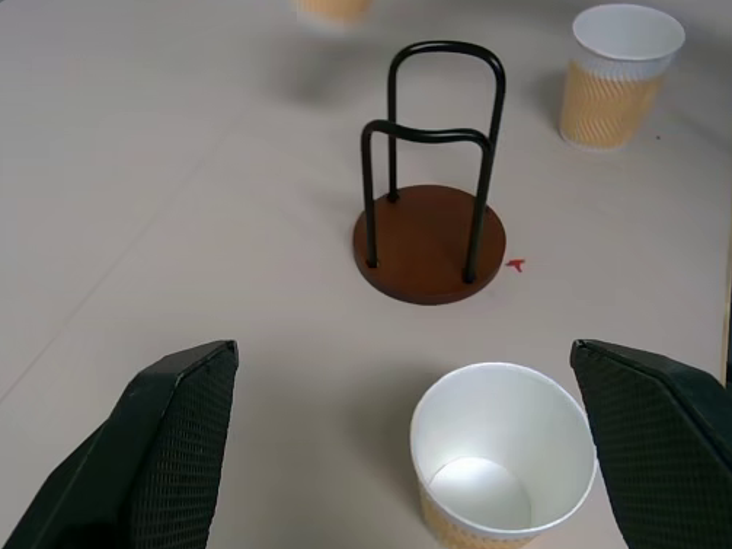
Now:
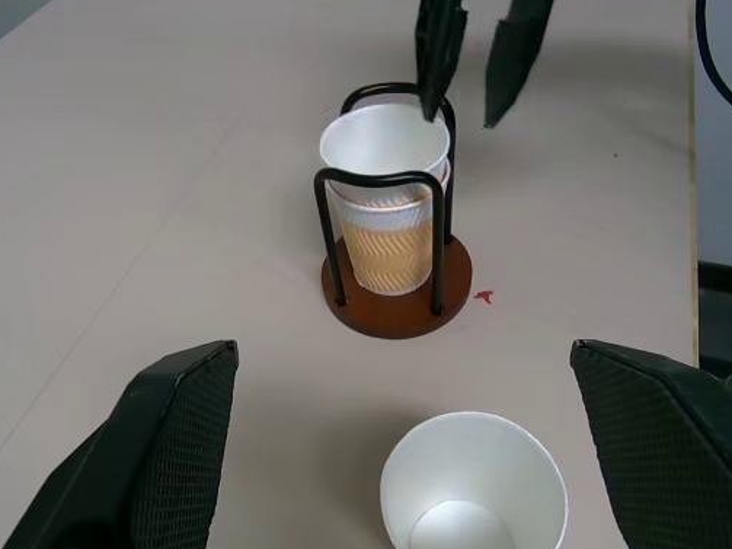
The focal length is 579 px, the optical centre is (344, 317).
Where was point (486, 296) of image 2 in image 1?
[518, 264]
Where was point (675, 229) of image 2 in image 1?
[713, 215]
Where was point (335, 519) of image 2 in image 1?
[357, 467]
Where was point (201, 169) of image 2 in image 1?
[242, 128]
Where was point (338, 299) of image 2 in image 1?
[369, 260]
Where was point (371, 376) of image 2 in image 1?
[400, 336]
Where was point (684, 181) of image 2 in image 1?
[726, 169]
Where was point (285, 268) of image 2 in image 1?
[321, 228]
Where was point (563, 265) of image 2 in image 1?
[597, 243]
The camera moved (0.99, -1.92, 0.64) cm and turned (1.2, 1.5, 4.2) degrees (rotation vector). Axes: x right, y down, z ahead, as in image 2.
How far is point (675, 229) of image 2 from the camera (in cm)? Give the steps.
Same point in image 1: (713, 215)
Lens distortion: small
Without the rotation = (713, 215) rotated by (-1.2, -1.5, -4.2) degrees = (683, 203)
Disparity in y = 203 - 229 = -26 px
Pixels from centre = 203 - 317 = -114 px
Depth = (focal length * move down - pixels from centre * move ahead) / disparity = (579 * (-1.92) - (-114) * 0.64) / (-26) = (-1111.68 - (-72.96)) / (-26) = -1038.72 / (-26) = 40.0 cm
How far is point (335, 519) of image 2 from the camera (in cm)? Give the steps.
Same point in image 1: (357, 467)
Lens distortion: small
Without the rotation = (357, 467) rotated by (-1.2, -1.5, -4.2) degrees = (353, 479)
Disparity in y = 479 - 519 = -40 px
Pixels from centre = 479 - 317 = 162 px
Depth = (focal length * move down - pixels from centre * move ahead) / disparity = (579 * (-1.92) - 162 * 0.64) / (-40) = (-1111.68 - 103.68) / (-40) = -1215.36 / (-40) = 30.4 cm
